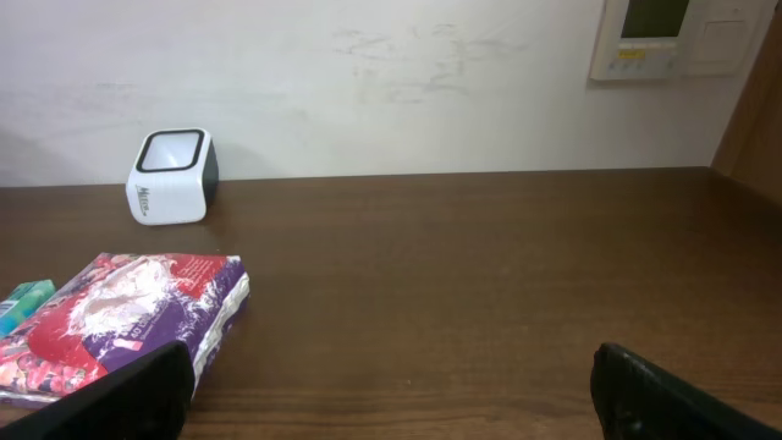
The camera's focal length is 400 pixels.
Q1. Looking at the gripper, is the blue-green packet off to its left or its right?
A1. left

Q2. How far forward is the blue-green packet, measured from the fingertips along where the gripper points?
A2. around 17.8 cm

